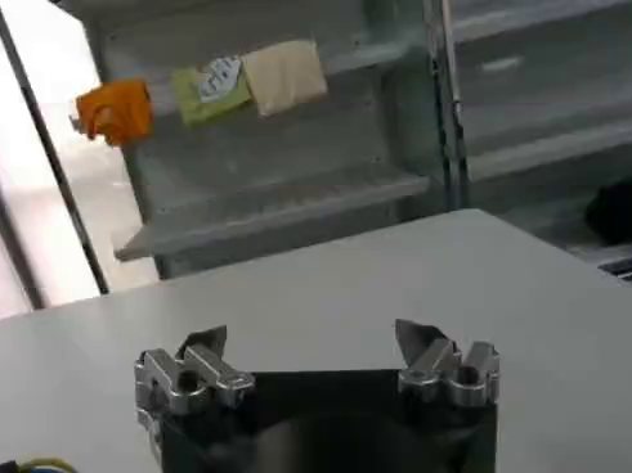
From the lens, point (440, 185) is about 113.5 cm away.
From where the picture was taken, point (344, 81) is about 145.8 cm away.
The direct distance between point (582, 79) and point (569, 373) works out to 159.3 cm.
Of point (569, 373) and point (582, 79), the camera is closer to point (569, 373).
Measured point to point, point (444, 138) and point (440, 185) are 12.8 cm apart.
The actual distance between point (344, 81) and point (62, 193) is close to 93.8 cm.
Point (444, 138) appears at a camera distance of 107.0 cm.
Along the camera's viewing axis, point (407, 85) is 125.5 cm out.
